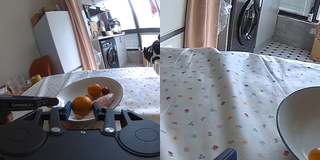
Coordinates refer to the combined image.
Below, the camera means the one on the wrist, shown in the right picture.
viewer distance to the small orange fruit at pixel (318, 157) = 8.7 in
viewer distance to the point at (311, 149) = 9.9 in
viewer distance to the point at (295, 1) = 107.4 in
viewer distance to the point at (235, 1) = 63.8 in
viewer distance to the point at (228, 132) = 11.0 in
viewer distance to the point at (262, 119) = 12.3 in
